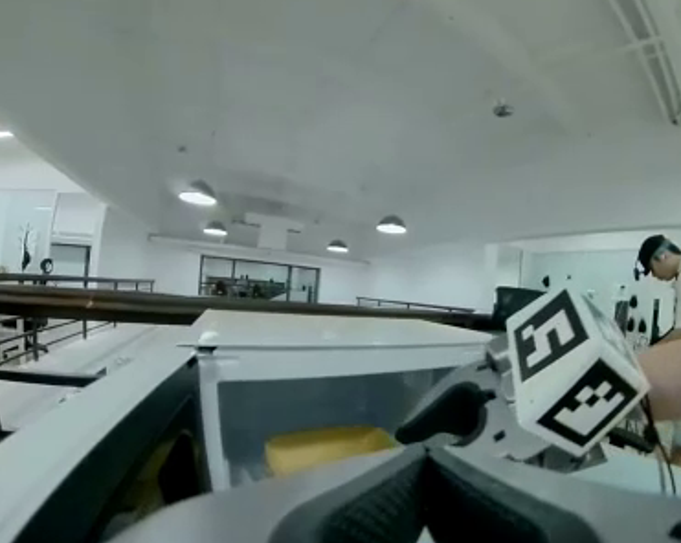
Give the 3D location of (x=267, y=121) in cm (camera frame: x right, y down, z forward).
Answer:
(-111.0, -209.5, 391.4)

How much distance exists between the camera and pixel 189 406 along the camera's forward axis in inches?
7.35

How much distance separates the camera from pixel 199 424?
0.676 feet

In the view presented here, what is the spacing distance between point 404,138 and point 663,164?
341.2cm

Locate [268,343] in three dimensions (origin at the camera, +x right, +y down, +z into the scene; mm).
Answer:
(-64, 62, 247)

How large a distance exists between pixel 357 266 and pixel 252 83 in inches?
177.30

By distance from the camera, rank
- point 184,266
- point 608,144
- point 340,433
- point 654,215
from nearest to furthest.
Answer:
point 340,433 < point 654,215 < point 608,144 < point 184,266

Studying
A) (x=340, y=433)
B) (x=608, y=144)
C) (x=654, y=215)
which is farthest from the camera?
(x=608, y=144)

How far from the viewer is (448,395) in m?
0.22

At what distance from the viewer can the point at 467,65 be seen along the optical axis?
7.868ft

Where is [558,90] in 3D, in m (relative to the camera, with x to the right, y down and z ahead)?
(2.190, -2.142, 2.199)

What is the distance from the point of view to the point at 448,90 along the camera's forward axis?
2.83 m

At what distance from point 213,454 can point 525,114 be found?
160.57 inches

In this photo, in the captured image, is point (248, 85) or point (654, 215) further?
point (248, 85)

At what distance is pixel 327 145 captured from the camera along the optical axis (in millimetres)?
4398

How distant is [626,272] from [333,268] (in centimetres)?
607.5

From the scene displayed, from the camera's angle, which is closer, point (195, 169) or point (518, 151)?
point (518, 151)

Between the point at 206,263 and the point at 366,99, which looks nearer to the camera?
the point at 366,99

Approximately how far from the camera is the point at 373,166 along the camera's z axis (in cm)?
480.0

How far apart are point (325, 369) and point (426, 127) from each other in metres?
4.10

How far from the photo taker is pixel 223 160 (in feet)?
15.94

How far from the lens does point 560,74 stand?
2.00 meters

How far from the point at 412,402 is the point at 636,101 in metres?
3.95
